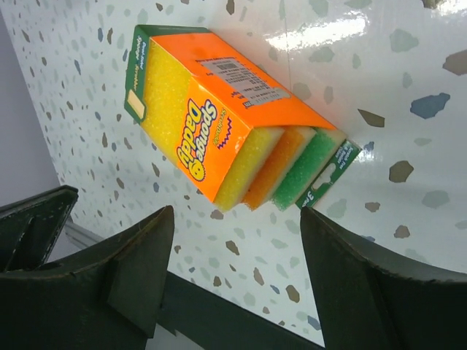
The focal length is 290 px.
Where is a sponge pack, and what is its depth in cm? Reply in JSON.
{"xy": [242, 138], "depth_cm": 16.1}
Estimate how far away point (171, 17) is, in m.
0.258
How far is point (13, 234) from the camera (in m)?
0.232
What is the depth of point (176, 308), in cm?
43.6
